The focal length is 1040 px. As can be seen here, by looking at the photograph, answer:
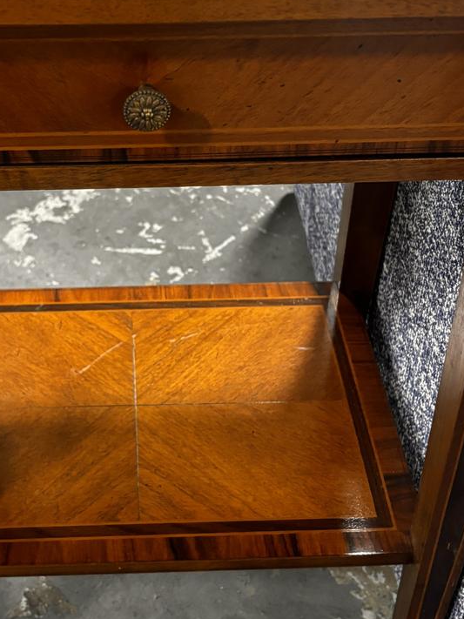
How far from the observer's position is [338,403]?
108cm

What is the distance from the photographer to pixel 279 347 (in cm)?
115

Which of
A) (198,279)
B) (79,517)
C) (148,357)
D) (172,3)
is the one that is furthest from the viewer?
(198,279)

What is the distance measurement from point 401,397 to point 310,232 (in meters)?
0.51

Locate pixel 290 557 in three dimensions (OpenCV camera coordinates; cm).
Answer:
(5, 21, 91)

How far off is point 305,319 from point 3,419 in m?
0.36

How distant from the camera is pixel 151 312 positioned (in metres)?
1.18

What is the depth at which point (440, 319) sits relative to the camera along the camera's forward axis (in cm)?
97

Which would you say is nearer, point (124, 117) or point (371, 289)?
point (124, 117)

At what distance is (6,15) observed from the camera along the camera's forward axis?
0.54 metres

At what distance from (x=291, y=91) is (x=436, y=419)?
12.9 inches

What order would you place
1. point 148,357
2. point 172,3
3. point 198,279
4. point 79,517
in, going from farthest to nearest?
point 198,279, point 148,357, point 79,517, point 172,3

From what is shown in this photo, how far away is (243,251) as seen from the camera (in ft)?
5.19

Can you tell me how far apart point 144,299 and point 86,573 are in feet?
1.26

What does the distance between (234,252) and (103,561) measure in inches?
29.7

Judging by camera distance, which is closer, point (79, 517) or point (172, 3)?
point (172, 3)

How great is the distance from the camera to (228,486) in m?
0.97

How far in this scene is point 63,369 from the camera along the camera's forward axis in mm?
1105

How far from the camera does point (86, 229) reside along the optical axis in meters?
1.62

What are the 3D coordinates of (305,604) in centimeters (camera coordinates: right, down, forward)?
(8, 32, 115)

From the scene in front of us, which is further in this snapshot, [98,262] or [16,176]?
[98,262]

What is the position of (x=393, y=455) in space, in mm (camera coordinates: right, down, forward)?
(151, 137, 1011)

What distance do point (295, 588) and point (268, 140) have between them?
677mm
